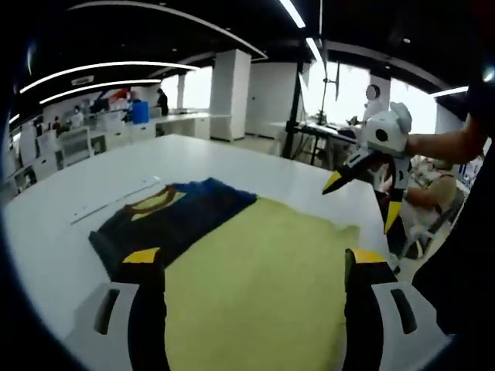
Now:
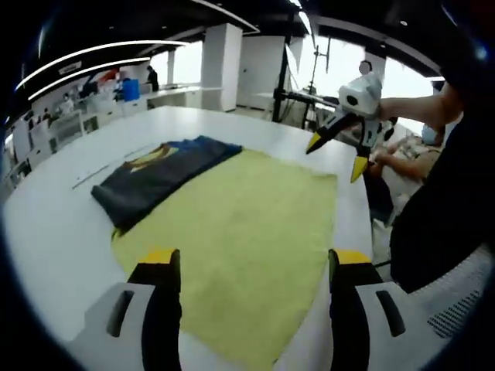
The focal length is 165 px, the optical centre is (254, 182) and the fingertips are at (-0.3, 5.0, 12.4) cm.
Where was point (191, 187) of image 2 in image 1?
[200, 249]
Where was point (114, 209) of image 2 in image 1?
[113, 267]
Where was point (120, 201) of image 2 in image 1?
[119, 258]
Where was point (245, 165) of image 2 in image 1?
[261, 218]
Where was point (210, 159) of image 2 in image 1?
[221, 212]
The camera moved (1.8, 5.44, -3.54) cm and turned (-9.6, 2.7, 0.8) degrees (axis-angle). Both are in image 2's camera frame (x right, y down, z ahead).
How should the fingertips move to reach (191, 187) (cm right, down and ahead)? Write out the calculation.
Same point in image 1: (200, 249)
Lens distortion: too large to triangulate
Estimated depth ≈ 26.2 cm
Right of the camera ≈ -10.5 cm
Down from the camera ≈ 0.9 cm
From the fingertips = (right, down, depth) - fingertips = (-10.5, 0.9, 26.2) - (-0.3, 5.0, 12.4) = (-10.2, -4.1, 13.8) cm
Between the fingers? no
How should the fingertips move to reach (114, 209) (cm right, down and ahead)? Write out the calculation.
Same point in image 1: (113, 267)
Lens distortion: too large to triangulate
Estimated depth ≈ 18.5 cm
Right of the camera ≈ -21.9 cm
Down from the camera ≈ 4.2 cm
From the fingertips = (right, down, depth) - fingertips = (-21.9, 4.2, 18.5) - (-0.3, 5.0, 12.4) = (-21.6, -0.8, 6.1) cm
Between the fingers? no
